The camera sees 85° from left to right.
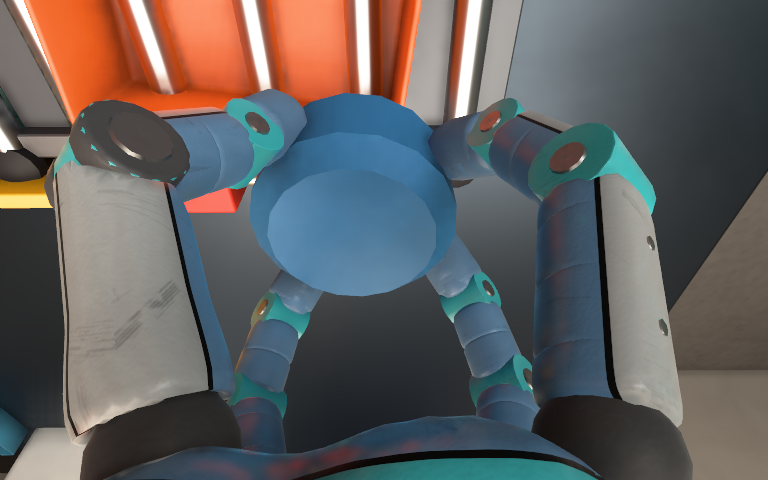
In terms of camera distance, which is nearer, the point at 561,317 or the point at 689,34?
the point at 561,317

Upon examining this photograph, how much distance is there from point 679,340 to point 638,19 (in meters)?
2.266

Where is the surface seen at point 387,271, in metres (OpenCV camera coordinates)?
(0.001, 0.009, 0.118)

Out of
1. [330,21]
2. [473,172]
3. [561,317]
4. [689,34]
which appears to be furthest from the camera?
[689,34]

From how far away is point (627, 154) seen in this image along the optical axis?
0.213 feet

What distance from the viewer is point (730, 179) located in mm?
467

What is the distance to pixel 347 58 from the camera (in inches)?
12.87

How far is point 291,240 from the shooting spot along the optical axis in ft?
0.361

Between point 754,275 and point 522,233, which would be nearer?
point 522,233

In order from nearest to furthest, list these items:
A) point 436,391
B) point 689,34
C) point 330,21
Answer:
point 330,21
point 689,34
point 436,391

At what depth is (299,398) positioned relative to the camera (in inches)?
30.92

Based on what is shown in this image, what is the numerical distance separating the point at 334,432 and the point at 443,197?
0.885 m

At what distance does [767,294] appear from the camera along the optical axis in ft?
6.171

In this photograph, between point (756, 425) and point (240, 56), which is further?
point (756, 425)

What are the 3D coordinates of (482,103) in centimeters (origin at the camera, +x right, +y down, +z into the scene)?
(8.6, -11.9, 36.7)

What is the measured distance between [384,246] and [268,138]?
0.041m

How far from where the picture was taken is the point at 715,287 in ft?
6.067

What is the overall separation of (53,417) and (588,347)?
1.089m

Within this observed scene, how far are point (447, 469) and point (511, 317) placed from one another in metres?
0.632

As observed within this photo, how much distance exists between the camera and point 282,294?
13.1cm

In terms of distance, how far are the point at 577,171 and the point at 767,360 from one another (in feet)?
9.902

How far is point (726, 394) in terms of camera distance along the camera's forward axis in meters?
2.188

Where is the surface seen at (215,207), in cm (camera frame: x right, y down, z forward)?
(-16.8, -3.2, 42.1)
